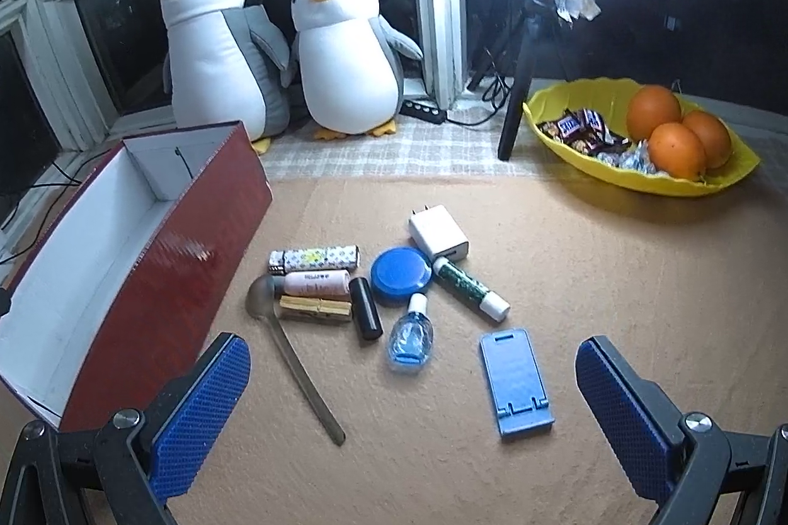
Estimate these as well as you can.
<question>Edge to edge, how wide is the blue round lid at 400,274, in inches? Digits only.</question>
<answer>1.9</answer>
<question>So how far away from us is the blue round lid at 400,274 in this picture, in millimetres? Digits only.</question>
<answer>302</answer>
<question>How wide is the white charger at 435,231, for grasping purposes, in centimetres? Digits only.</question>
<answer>3.8</answer>
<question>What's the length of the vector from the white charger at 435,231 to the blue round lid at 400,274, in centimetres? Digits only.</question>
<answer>4.7</answer>
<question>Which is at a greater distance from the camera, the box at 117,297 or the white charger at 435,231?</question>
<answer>white charger</answer>
